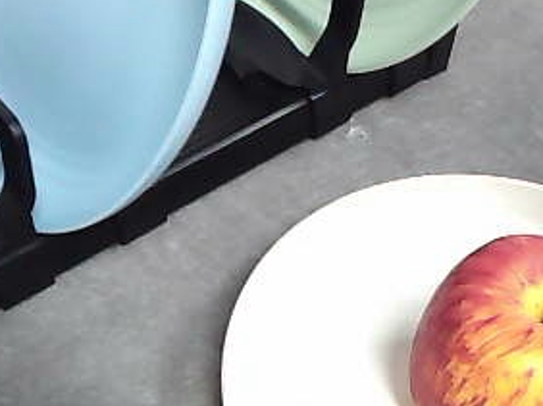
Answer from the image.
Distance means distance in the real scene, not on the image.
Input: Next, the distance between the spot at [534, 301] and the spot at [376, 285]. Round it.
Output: Around 0.09m.
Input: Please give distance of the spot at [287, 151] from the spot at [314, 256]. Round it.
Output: Around 0.08m.
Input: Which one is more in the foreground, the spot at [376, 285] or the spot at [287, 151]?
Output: The spot at [376, 285].
